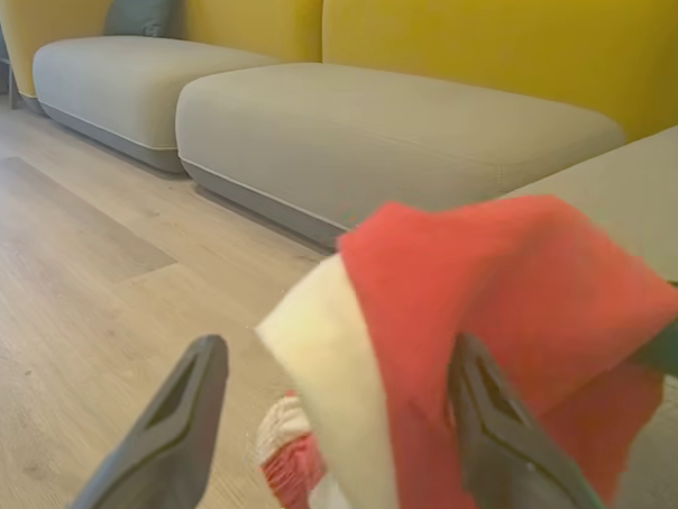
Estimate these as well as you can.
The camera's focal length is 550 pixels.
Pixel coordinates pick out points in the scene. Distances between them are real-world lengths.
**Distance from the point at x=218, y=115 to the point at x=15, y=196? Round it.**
75 cm.

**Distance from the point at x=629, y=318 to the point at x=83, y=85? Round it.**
236 cm.

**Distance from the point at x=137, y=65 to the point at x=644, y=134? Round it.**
156 cm.

